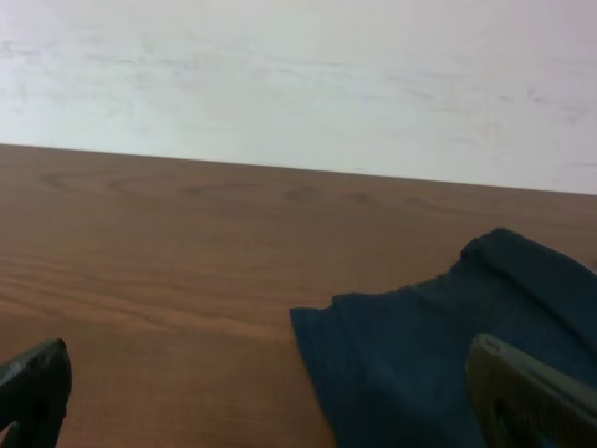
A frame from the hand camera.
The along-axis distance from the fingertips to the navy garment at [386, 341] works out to 17.6cm.
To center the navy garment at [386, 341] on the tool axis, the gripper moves 9.3cm to the right and 14.4cm down.
